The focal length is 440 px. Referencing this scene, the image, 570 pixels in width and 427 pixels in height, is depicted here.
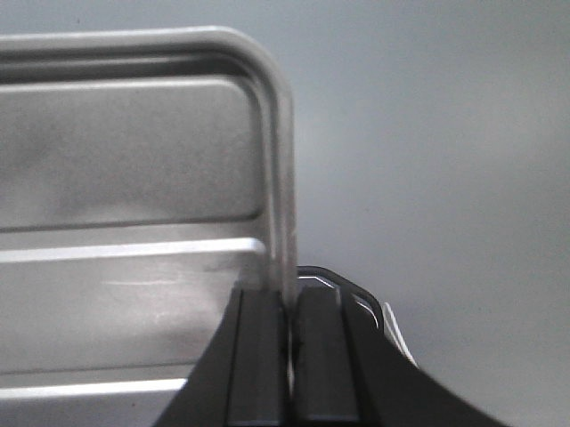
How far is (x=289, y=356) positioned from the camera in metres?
0.09

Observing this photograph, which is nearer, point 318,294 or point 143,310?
point 318,294

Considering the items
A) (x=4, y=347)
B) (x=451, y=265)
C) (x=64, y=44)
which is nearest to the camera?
(x=64, y=44)

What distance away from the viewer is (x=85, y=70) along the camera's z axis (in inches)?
4.30

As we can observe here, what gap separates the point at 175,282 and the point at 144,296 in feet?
0.03

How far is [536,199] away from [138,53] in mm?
1022

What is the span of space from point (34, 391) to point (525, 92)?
1.32 metres

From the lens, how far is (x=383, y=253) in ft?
3.06

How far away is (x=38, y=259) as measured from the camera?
12.6 centimetres

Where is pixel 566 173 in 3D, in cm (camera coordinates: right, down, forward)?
(58.5, -5.4, 92.1)

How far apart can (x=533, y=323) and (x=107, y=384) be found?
1.34 metres

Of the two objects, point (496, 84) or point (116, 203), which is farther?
point (496, 84)

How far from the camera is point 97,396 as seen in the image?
0.14 meters

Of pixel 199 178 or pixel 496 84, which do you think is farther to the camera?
pixel 496 84

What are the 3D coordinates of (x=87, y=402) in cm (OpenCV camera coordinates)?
(-6.3, 6.5, 14.2)

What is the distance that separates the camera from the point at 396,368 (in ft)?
0.26

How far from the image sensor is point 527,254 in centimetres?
95.9

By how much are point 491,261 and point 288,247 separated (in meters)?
0.92

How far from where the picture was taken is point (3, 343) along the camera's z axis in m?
0.13

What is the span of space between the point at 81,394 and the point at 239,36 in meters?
0.12

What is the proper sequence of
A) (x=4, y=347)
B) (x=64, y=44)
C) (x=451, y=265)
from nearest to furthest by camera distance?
(x=64, y=44) → (x=4, y=347) → (x=451, y=265)

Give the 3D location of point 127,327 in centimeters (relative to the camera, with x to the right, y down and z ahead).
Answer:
(-4.7, 3.9, 13.2)

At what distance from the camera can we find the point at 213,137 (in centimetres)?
11.6
